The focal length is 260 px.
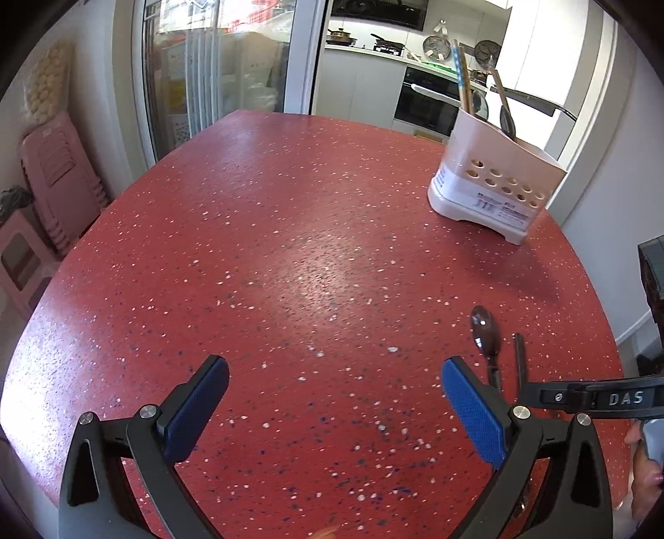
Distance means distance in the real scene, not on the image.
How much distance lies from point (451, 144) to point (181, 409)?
1.033 ft

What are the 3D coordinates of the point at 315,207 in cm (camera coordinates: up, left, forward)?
(7.8, 2.0, 25.8)

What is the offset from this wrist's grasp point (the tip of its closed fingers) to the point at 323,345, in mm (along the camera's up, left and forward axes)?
(-6, 7, 35)

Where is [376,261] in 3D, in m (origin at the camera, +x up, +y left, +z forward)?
(0.019, -0.036, 0.221)

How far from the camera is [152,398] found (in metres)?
0.121

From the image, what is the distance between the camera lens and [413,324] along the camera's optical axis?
0.607ft

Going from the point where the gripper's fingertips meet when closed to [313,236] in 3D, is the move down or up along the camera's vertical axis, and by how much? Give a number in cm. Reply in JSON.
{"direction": "up", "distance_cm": 7.7}

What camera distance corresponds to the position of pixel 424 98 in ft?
4.650

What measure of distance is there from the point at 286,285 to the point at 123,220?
0.224 m

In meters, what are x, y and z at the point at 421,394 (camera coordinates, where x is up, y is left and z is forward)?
(-0.074, -0.057, 0.151)

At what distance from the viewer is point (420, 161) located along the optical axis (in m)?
0.397

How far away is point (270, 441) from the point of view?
0.401 feet

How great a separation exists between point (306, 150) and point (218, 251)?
23.7cm

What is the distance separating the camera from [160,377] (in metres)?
0.132

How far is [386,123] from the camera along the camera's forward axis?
1672mm

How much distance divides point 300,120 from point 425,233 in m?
0.397

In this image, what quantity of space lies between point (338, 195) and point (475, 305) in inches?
7.32

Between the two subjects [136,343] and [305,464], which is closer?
[305,464]

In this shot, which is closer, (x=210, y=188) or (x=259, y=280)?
(x=259, y=280)

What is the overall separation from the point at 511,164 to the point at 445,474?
0.956 feet

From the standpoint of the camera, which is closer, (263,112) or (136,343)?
(136,343)

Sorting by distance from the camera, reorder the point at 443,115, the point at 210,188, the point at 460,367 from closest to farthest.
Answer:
the point at 460,367 → the point at 210,188 → the point at 443,115

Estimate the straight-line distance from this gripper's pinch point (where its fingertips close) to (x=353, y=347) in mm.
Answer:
40

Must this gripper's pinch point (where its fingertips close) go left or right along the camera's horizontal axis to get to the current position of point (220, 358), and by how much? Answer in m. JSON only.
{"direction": "left", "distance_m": 0.049}

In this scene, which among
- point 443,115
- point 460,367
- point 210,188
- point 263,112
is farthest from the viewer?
point 443,115

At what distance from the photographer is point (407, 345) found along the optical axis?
174 mm

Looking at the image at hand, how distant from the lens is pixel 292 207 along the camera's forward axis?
0.254 meters
